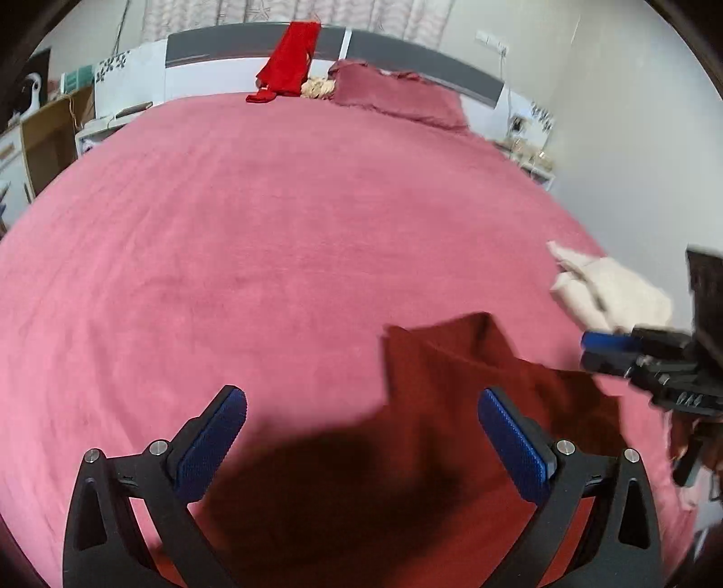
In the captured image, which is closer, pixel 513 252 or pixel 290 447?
pixel 290 447

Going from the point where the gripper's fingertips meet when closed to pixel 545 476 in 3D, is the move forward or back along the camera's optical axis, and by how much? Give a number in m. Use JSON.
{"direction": "back", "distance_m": 0.080}

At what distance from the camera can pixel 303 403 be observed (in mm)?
196

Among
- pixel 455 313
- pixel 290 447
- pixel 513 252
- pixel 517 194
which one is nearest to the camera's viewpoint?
pixel 290 447

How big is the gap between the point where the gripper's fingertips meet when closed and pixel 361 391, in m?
0.087

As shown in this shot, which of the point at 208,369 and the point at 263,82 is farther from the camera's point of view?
the point at 263,82

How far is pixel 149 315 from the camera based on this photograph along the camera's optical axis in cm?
22.0

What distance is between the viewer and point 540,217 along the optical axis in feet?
1.770

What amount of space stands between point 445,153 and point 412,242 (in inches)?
22.42

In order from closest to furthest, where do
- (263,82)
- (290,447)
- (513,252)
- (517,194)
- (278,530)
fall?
(278,530) < (290,447) < (513,252) < (517,194) < (263,82)

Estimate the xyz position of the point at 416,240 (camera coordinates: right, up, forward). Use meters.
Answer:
(0.074, 0.083, 0.361)

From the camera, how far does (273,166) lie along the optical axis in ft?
1.569

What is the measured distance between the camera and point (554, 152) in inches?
53.45

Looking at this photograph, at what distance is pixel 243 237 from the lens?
0.317m

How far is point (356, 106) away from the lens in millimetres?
1011

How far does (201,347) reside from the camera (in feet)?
0.693

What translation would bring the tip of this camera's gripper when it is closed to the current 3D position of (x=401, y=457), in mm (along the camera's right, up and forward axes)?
(29, -77, 44)

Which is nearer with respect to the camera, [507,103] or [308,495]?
[308,495]

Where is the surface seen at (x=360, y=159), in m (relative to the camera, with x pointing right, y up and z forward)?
(-0.002, 0.316, 0.556)

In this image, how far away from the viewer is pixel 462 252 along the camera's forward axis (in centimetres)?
36.1

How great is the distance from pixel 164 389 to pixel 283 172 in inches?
16.82

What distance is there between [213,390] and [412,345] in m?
0.171

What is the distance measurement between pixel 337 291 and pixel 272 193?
0.777ft

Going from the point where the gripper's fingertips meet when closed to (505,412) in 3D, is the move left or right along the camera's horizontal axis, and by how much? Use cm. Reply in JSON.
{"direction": "right", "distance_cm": 5.0}

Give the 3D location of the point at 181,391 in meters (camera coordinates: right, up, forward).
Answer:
(-0.147, -0.072, 0.181)

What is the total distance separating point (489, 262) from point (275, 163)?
1.436ft

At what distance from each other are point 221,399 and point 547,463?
0.354ft
